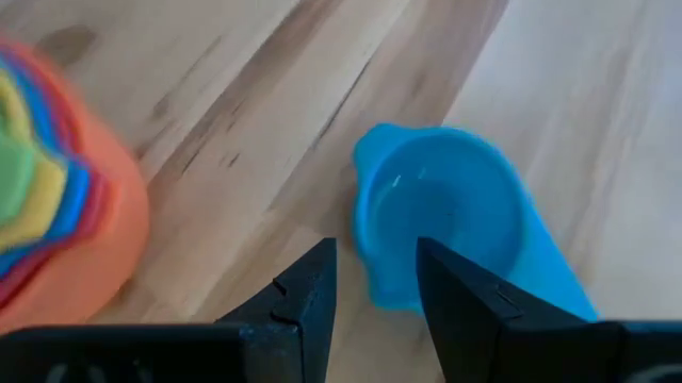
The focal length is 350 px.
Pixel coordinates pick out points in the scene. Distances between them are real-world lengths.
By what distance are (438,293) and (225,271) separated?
0.080 meters

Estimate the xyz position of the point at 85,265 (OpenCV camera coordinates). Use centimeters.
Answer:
(-6.4, 1.8, 8.4)

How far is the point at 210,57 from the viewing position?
0.152 m

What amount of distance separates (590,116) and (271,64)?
0.158 meters

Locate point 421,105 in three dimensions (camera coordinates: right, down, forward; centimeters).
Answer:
(3.4, -4.0, 15.9)

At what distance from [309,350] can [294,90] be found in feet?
0.386

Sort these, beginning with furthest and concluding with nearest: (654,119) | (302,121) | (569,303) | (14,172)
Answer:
(654,119)
(302,121)
(569,303)
(14,172)

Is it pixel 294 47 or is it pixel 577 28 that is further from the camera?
pixel 577 28

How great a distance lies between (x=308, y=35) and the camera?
6.37 inches

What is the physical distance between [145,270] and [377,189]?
0.089 metres

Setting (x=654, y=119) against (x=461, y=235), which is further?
(x=654, y=119)

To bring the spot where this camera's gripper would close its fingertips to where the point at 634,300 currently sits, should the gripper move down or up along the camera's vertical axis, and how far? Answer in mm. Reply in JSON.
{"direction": "down", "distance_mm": 28}

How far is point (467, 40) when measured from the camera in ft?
0.569

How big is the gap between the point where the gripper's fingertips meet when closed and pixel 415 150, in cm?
3.8

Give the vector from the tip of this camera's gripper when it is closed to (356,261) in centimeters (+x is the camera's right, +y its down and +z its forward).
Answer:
(-0.7, 0.8, 2.7)

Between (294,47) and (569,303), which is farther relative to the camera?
(294,47)

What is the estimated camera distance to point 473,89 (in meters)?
0.166

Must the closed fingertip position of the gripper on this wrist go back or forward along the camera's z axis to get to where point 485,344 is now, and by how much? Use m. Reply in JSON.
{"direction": "back", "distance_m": 0.045}

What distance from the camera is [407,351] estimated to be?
129 mm

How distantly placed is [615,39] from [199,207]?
0.754 feet

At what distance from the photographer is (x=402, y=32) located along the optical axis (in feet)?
0.557

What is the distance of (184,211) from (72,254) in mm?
55

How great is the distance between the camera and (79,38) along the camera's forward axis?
14.7 cm

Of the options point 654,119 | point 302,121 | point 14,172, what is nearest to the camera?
point 14,172

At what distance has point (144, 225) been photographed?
12.1cm

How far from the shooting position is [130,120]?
0.458ft

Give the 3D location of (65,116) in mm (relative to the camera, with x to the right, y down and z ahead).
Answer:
(-67, -18, 81)
